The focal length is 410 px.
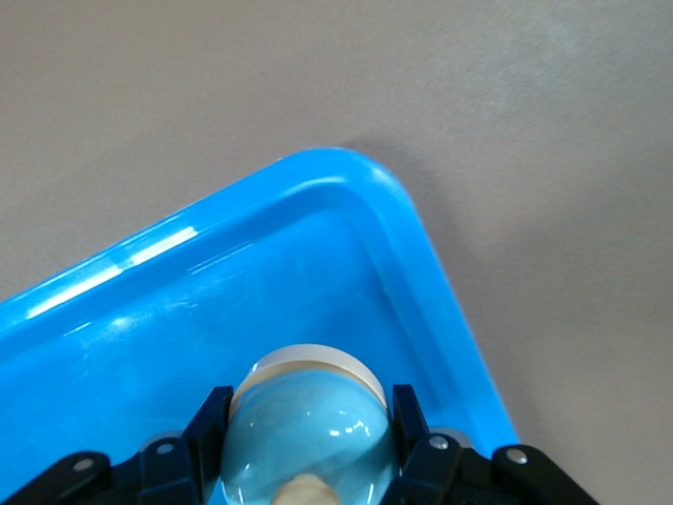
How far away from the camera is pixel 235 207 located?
0.156 metres

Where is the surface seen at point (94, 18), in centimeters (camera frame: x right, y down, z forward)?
(-11.4, -11.0, 18.7)

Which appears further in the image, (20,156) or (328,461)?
(20,156)

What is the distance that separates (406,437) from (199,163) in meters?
0.149

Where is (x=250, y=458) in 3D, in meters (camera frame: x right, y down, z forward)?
(-0.025, 0.059, 0.117)

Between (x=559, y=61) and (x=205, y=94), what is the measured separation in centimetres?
15.8

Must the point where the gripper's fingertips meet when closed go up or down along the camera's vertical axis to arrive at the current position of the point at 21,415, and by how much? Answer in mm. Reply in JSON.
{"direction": "down", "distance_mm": 24}

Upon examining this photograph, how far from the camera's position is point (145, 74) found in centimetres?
18.9

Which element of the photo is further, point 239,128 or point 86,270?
point 239,128

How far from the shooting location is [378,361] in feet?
0.633

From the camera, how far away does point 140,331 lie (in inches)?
7.85

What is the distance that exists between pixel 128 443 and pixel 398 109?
0.700 feet

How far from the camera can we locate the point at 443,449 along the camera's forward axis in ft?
0.357

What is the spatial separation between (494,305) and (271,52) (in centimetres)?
15.5

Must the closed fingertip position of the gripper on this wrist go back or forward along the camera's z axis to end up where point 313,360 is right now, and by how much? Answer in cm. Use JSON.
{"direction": "back", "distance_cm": 2.8}

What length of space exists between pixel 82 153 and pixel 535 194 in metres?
0.215

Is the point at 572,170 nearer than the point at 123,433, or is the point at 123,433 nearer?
the point at 572,170

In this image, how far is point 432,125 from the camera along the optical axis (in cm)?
18.2

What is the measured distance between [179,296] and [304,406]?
4.09 inches

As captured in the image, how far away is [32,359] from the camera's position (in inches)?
8.02

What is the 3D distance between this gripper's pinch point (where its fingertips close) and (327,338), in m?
0.036

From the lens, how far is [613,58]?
0.564 ft

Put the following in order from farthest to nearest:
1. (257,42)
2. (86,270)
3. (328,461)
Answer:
(257,42) > (86,270) > (328,461)

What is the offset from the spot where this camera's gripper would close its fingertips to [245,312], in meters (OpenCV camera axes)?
(-0.034, -0.032, 0.031)

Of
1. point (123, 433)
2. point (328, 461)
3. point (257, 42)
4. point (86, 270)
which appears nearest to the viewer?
point (328, 461)

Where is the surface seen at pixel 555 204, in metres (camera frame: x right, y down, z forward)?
(0.098, -0.022, 0.182)

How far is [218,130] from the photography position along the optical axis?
0.190 meters
